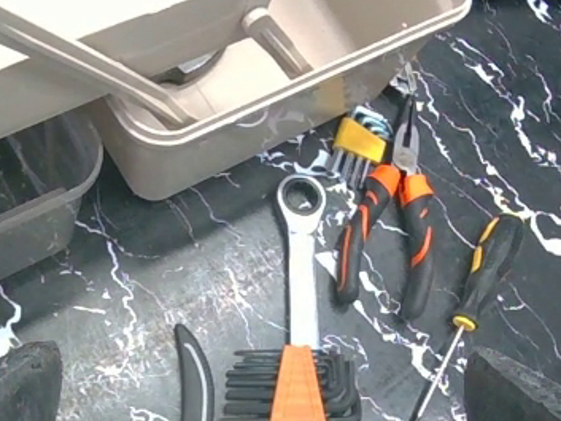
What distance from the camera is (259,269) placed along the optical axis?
1.363ft

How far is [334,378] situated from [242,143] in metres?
0.142

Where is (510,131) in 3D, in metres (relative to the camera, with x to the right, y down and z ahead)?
(0.167, -0.057, 0.506)

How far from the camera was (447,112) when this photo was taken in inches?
19.63

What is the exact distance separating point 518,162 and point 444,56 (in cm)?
9.6

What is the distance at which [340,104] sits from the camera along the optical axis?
42.4cm

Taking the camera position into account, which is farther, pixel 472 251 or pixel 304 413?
pixel 472 251

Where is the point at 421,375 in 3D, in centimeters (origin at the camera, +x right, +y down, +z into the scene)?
(8.7, 10.1, 41.4)

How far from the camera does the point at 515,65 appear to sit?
53.2 centimetres

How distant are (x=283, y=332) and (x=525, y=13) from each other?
13.08 inches

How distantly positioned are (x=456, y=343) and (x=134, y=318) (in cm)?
19.9

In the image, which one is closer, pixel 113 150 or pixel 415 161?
pixel 113 150

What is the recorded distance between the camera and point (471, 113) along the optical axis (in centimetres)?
50.3

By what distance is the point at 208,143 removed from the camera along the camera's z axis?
35.0 cm

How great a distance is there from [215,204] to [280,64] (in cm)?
11.3

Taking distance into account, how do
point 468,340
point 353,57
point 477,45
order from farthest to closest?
point 477,45 → point 468,340 → point 353,57

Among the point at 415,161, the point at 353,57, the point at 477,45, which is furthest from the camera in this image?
the point at 477,45

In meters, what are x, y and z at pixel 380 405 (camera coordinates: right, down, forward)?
(0.060, 0.116, 0.400)

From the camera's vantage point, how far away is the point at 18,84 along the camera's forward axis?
0.249 metres

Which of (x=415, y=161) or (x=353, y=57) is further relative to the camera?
(x=415, y=161)

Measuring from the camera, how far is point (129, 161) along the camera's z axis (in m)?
0.355

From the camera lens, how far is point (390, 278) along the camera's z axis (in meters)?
0.435

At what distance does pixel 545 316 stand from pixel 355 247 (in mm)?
142
